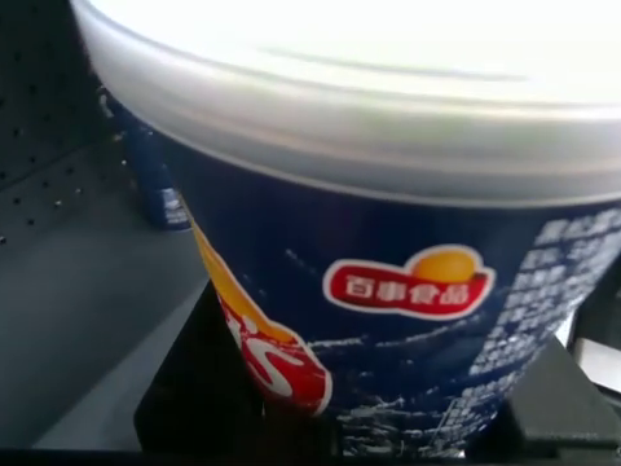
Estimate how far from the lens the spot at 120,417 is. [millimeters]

246 mm

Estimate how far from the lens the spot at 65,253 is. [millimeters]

341 mm

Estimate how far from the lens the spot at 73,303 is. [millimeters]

305 mm

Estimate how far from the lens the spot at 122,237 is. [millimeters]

357 mm

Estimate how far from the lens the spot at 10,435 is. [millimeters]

240 mm

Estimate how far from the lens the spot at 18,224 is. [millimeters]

343 mm

